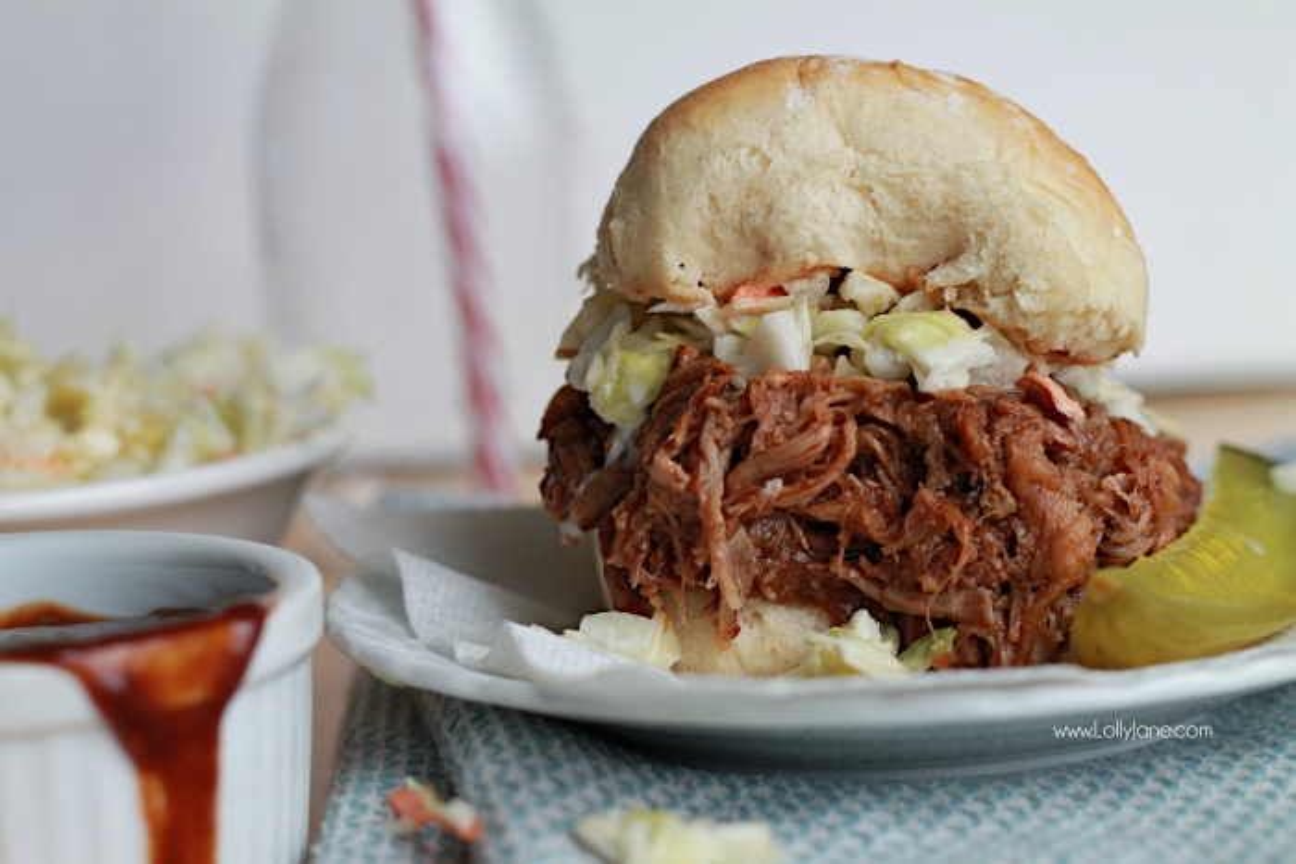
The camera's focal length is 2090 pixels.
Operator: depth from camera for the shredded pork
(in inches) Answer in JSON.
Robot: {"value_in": 14.3}
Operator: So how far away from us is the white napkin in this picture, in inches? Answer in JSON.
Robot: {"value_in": 16.3}
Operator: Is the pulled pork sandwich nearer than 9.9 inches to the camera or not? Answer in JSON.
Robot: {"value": false}
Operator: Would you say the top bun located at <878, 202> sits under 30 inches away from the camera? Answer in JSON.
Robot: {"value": true}
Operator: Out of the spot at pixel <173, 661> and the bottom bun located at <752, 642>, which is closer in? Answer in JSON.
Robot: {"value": "spot at pixel <173, 661>"}
